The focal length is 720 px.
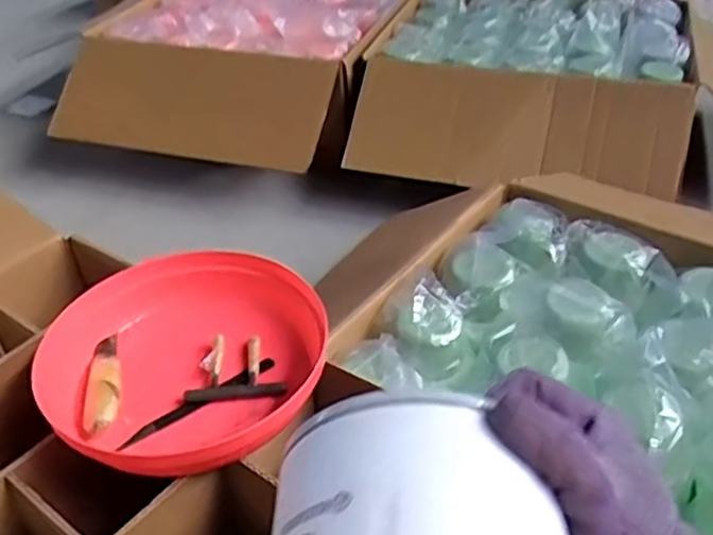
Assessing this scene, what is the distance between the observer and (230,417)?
56.3cm

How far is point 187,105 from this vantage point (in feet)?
5.882

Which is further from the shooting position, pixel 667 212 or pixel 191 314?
pixel 667 212

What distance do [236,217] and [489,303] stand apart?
1071mm

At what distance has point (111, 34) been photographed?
5.823 ft

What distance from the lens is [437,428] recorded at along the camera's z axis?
29.1 centimetres

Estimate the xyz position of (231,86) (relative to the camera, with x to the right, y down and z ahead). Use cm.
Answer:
(-29.4, -42.7, 170.8)

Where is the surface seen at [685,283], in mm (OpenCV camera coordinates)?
(431, 21, 947)

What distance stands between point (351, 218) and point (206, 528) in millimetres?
1207

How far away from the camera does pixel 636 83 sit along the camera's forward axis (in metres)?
2.145

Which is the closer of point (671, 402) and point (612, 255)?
point (671, 402)

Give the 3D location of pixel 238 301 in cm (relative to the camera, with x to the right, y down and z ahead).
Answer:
(-10.7, 3.1, 65.4)

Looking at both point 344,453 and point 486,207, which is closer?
point 344,453

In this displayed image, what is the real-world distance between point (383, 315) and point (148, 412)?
1.265ft

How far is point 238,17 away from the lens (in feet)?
6.088

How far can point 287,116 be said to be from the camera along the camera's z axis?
1.670 metres

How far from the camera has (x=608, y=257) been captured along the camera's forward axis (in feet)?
3.301

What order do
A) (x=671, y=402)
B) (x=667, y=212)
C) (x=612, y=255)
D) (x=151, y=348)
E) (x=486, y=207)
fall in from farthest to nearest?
(x=667, y=212) > (x=486, y=207) > (x=612, y=255) > (x=671, y=402) > (x=151, y=348)

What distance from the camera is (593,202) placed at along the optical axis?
4.490 ft

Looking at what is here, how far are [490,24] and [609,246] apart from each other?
48.74 inches

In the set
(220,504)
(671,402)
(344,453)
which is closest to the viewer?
(344,453)

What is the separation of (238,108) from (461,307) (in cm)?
102.0

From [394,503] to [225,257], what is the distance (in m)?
0.436
